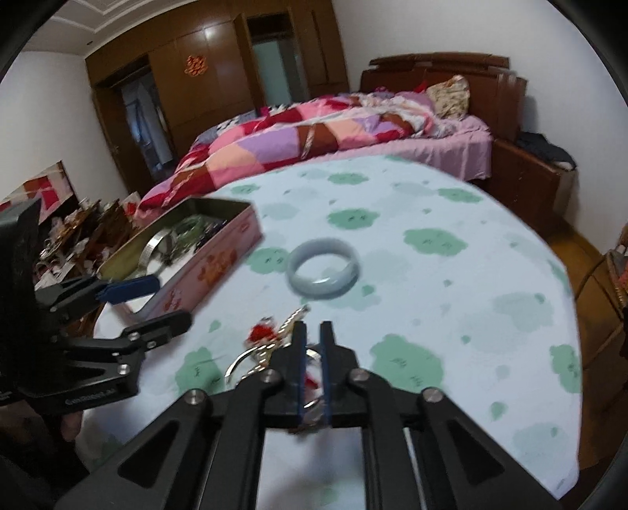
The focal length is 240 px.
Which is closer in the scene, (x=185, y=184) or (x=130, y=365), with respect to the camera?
(x=130, y=365)

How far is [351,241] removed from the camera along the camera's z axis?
0.265 meters

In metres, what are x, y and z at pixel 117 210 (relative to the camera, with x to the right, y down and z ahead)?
(-1.818, -0.552, 1.737)

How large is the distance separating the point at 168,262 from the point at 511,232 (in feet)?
1.462

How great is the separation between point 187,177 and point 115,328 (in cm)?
83.7

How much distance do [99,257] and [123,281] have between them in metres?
1.946

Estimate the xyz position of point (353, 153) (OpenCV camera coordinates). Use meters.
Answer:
(0.203, -0.492, 0.942)

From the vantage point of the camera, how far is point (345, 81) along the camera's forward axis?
8.894 feet

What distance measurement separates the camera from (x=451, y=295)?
0.181 m

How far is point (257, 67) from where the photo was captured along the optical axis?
2150mm

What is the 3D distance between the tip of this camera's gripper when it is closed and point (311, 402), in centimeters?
5.1

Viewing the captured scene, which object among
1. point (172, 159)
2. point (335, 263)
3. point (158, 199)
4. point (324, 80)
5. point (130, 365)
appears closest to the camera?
point (130, 365)

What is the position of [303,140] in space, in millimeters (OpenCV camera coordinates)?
(-10, -535, 914)

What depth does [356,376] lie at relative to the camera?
7.6 centimetres

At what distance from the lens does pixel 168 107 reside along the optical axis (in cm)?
225.4

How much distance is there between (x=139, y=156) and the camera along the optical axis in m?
2.916

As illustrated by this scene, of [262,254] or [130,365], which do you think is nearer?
[130,365]

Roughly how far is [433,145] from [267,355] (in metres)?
1.250

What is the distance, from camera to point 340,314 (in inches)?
7.76

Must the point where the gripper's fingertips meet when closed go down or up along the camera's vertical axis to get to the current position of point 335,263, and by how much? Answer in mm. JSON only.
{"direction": "up", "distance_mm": 41}

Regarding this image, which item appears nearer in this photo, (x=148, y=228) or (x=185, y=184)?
(x=148, y=228)

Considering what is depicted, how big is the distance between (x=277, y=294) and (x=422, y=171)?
0.321m

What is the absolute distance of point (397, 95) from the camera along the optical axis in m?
1.269

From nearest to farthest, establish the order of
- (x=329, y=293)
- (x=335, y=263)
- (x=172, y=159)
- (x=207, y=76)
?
(x=329, y=293) → (x=335, y=263) → (x=207, y=76) → (x=172, y=159)

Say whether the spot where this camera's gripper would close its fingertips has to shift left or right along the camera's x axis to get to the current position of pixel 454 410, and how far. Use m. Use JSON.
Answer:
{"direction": "right", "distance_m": 0.045}

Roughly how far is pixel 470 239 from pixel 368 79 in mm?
2827

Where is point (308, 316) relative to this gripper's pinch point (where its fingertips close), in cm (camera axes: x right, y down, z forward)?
(0.1, 0.5, 7.3)
